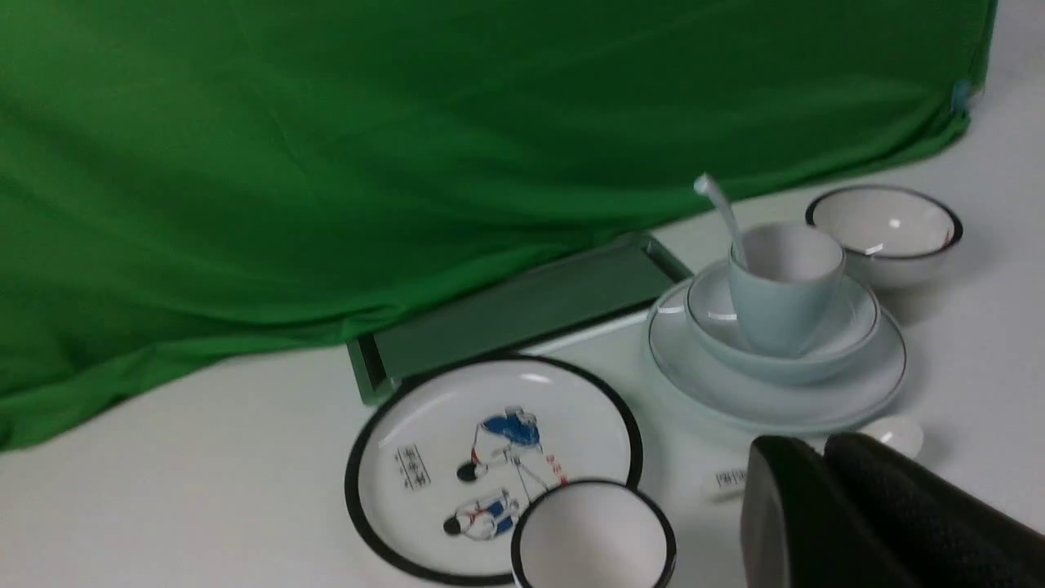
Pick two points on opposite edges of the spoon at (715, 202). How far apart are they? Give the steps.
Physical size ≈ 5.8 cm
Endpoints: (700, 176), (743, 249)
Size in the image = √((743 − 700)² + (249 − 176)²) = 85 px
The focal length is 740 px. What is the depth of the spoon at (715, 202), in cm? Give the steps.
Depth = focal length × physical size / size in the image = 740 × 5.8 / 85 = 50.5 cm
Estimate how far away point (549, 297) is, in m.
0.623
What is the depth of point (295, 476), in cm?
49.5
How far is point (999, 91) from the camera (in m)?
0.870
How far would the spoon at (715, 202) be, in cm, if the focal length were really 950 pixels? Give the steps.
Depth = focal length × physical size / size in the image = 950 × 5.8 / 85 = 64.8 cm
